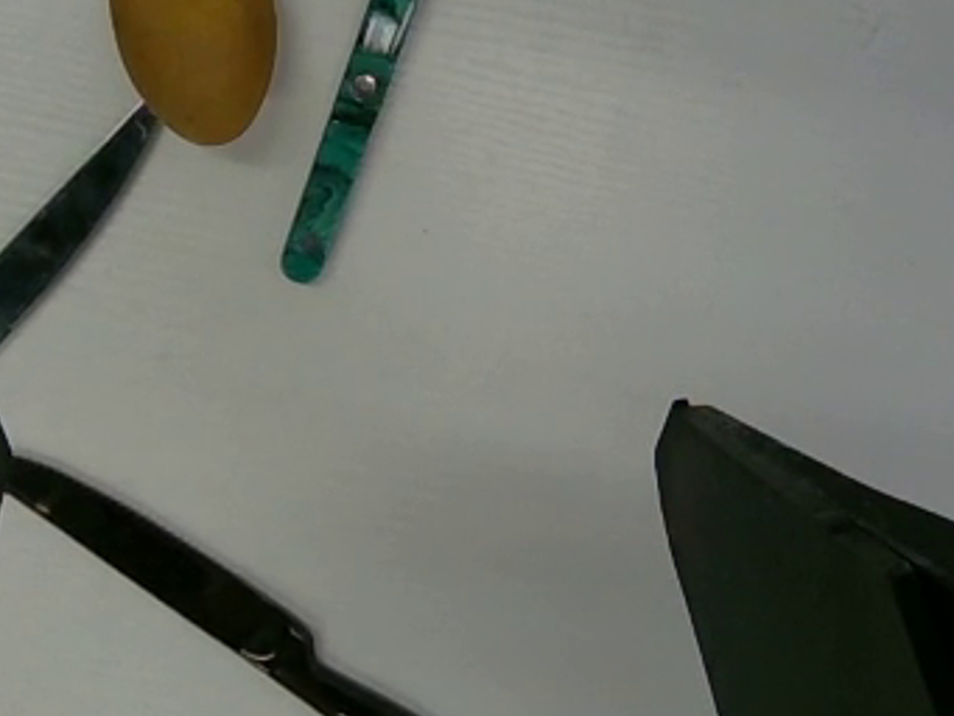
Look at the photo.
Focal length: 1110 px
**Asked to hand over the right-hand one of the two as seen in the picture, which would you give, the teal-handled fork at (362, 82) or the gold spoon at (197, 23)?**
The teal-handled fork.

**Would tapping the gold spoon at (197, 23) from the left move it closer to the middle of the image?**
Yes.

